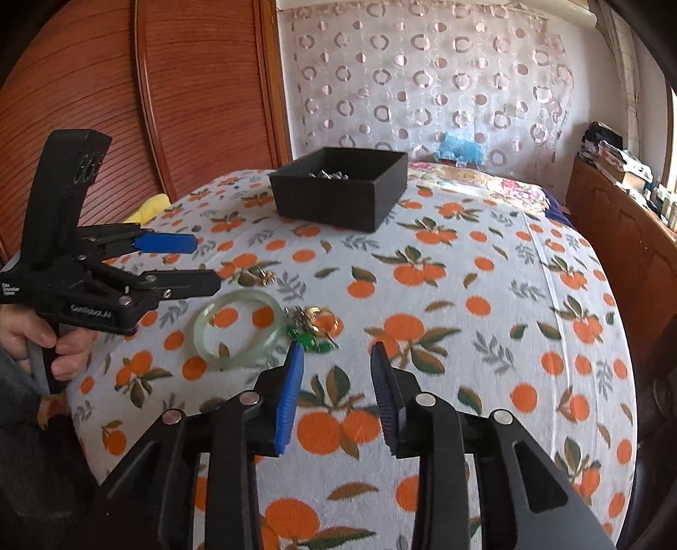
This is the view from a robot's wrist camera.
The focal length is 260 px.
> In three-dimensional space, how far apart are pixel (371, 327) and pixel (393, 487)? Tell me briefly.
Best guess: 4.2 inches.
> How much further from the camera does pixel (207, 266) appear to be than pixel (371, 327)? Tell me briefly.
Just about 2.8 inches.
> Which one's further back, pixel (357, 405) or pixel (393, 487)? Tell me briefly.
Looks like pixel (357, 405).
